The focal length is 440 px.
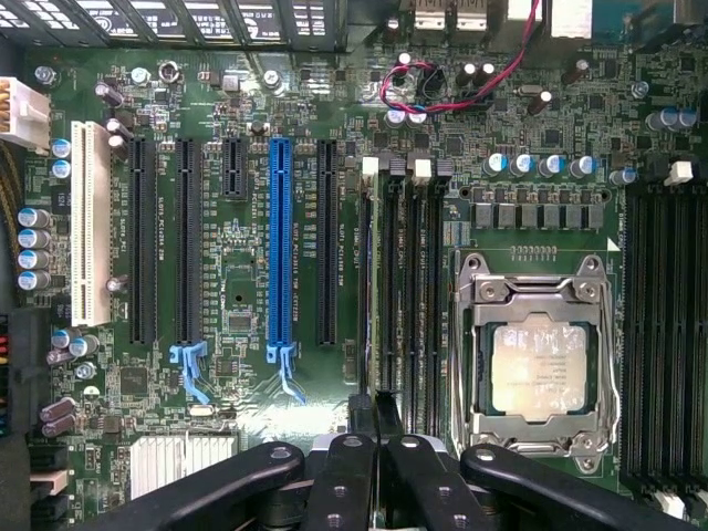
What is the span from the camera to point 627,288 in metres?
0.203

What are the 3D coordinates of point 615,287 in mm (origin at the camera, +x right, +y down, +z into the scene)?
(123, 8, 203)

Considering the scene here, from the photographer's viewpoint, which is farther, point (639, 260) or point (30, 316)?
point (639, 260)

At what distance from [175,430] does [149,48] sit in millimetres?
173

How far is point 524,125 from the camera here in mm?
200

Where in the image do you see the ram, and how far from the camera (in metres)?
(370, 290), 0.195 metres

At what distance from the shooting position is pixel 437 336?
199 millimetres

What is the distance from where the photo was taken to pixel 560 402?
19.6 centimetres

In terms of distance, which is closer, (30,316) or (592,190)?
(30,316)

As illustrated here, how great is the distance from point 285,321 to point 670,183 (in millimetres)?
179

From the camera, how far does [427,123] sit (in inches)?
7.82

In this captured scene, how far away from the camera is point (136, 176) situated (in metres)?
0.187

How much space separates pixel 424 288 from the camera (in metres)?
0.198

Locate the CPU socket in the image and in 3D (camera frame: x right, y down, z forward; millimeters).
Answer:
[537,354], at (83, 38, 196)

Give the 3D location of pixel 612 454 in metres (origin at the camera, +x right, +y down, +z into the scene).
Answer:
(0.122, 0.086, 0.203)

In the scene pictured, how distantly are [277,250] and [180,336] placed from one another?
5.7 centimetres

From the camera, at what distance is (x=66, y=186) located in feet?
0.624

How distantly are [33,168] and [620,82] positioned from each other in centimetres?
27.1
